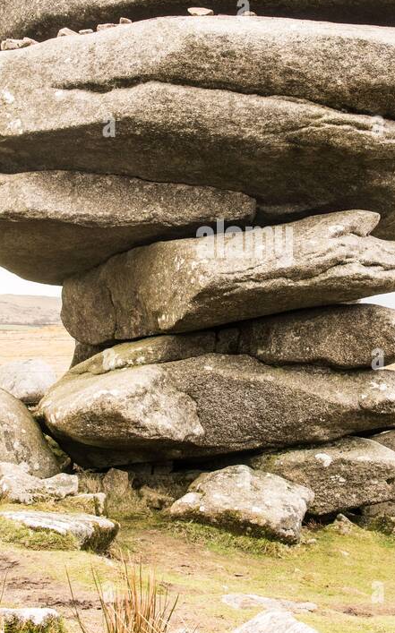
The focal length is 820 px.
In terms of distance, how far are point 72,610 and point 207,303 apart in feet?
19.9

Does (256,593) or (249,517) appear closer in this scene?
(256,593)

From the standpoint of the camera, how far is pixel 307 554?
11455 mm

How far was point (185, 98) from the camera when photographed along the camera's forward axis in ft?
37.5

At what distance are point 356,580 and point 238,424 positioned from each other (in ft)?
10.5

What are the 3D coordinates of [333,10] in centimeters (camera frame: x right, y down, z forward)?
(215, -485, 1270)

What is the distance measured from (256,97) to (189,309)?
330 cm

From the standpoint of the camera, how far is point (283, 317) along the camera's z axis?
529 inches

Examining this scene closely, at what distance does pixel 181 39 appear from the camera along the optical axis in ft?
37.2

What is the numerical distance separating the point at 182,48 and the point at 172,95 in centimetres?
65

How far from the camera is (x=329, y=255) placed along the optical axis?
39.5ft

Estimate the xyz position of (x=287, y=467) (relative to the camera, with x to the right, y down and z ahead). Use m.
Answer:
(1.40, 2.36, 12.84)

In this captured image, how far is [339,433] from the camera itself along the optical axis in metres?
13.2

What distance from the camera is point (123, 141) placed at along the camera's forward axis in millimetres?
11883

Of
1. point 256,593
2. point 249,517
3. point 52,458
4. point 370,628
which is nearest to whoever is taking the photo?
point 370,628

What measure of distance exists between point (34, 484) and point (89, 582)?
3.87m

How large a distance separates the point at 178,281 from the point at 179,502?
3.29 meters

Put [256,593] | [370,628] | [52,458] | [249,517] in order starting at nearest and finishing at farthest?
[370,628] → [256,593] → [249,517] → [52,458]

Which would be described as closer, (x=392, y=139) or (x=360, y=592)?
(x=360, y=592)

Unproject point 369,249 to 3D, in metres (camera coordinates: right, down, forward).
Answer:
(2.61, -1.02, 12.28)

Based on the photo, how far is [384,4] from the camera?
12.6 m

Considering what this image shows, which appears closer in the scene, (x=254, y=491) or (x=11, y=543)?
(x=11, y=543)

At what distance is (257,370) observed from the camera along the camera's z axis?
13.2m
